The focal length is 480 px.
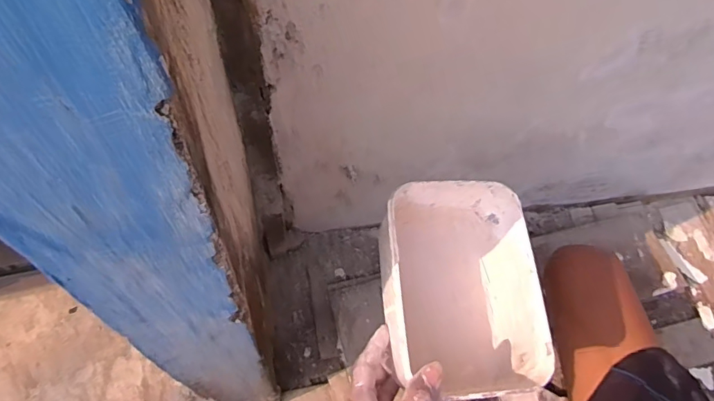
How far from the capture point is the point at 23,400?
24.79 inches

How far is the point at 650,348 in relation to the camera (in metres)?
0.58

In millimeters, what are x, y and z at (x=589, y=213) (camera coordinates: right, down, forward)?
(457, 24, 930)

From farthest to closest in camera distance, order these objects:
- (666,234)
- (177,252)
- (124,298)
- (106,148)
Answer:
(666,234) → (124,298) → (177,252) → (106,148)

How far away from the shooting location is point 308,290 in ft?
2.66

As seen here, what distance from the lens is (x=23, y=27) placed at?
0.446 ft

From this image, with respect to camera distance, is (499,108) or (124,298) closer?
(124,298)

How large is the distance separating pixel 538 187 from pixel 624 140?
0.16 metres

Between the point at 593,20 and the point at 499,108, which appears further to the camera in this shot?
the point at 499,108

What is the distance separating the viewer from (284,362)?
77.6 centimetres

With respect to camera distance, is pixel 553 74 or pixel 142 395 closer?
pixel 553 74

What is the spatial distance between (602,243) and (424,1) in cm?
59.2

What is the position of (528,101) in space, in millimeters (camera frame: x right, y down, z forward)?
(220, -127, 604)

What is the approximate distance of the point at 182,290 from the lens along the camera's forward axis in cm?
31.3

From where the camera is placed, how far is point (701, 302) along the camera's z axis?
88.3 centimetres

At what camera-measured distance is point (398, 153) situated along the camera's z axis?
0.68m

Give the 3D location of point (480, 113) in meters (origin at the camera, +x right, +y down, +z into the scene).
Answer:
(0.159, -0.112, 0.608)

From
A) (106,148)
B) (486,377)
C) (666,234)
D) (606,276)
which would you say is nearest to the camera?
(106,148)

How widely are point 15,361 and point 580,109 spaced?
0.83 m

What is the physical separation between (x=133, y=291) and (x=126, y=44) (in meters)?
0.20

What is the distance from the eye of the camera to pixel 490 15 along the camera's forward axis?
18.77 inches

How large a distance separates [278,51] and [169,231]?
0.28 metres

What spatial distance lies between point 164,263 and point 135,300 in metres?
0.07
